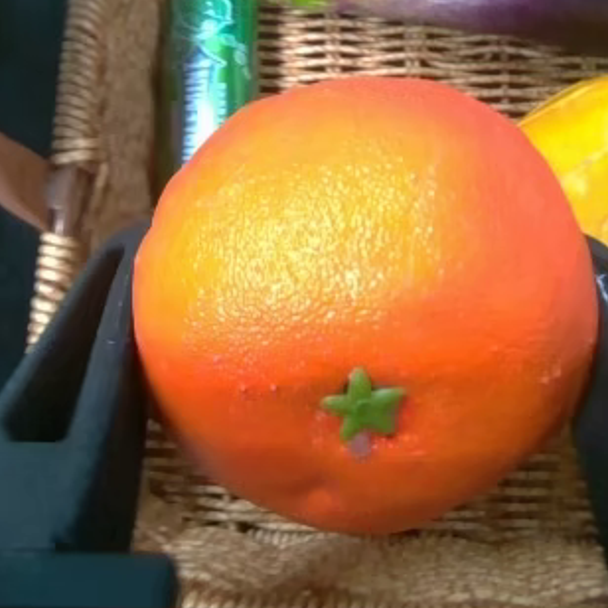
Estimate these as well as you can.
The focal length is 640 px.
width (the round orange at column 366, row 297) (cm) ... 6.6
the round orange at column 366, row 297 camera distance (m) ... 0.080
